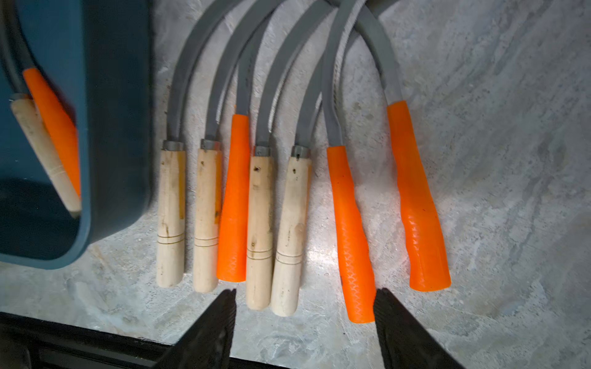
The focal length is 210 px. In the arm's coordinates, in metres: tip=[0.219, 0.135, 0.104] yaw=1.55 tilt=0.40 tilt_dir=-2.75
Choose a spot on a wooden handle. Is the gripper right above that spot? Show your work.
Wooden handle: pixel (294, 212)
Going straight down, the gripper lands at: (320, 229)
Gap right in the image: about -0.018 m
Gap up in the image: about 0.021 m
Image right, in the arm's axes = (cos(yaw), sin(yaw)) = (cos(1.55), sin(1.55)) = (0.021, 1.000)
Image up, in the arm's axes = (-sin(yaw), cos(yaw)) = (-1.000, 0.021)
Move = gap right * image right + gap up * image up = -0.018 * (0.021, 1.000) + 0.021 * (-1.000, 0.021) = (-0.021, -0.018) m
New position = tip + move = (0.219, 0.135) + (-0.021, -0.018) = (0.198, 0.117) m
Length of the move = sqrt((-0.021)^2 + (-0.018)^2) = 0.028 m
Lined up (within 0.02 m)? 0.028 >= 0.02, so no
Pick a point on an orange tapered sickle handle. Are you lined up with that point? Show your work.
Orange tapered sickle handle: pixel (60, 126)
Going straight down, the gripper lands at: (320, 229)
Gap right in the image: about -0.262 m
Gap up in the image: about 0.090 m
Image right, in the arm's axes = (cos(yaw), sin(yaw)) = (cos(1.55), sin(1.55)) = (0.021, 1.000)
Image up, in the arm's axes = (-sin(yaw), cos(yaw)) = (-1.000, 0.021)
Move = gap right * image right + gap up * image up = -0.262 * (0.021, 1.000) + 0.090 * (-1.000, 0.021) = (-0.096, -0.260) m
New position = tip + move = (0.219, 0.135) + (-0.096, -0.260) = (0.123, -0.125) m
Length of the move = sqrt((-0.096)^2 + (-0.260)^2) = 0.277 m
Lined up (within 0.02 m)? 0.277 >= 0.02, so no
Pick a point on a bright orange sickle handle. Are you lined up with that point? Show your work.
Bright orange sickle handle: pixel (235, 208)
Going straight down, the gripper lands at: (320, 229)
Gap right in the image: about -0.074 m
Gap up in the image: about 0.019 m
Image right, in the arm's axes = (cos(yaw), sin(yaw)) = (cos(1.55), sin(1.55)) = (0.021, 1.000)
Image up, in the arm's axes = (-sin(yaw), cos(yaw)) = (-1.000, 0.021)
Move = gap right * image right + gap up * image up = -0.074 * (0.021, 1.000) + 0.019 * (-1.000, 0.021) = (-0.021, -0.074) m
New position = tip + move = (0.219, 0.135) + (-0.021, -0.074) = (0.198, 0.061) m
Length of the move = sqrt((-0.021)^2 + (-0.074)^2) = 0.077 m
Lined up (within 0.02 m)? 0.077 >= 0.02, so no
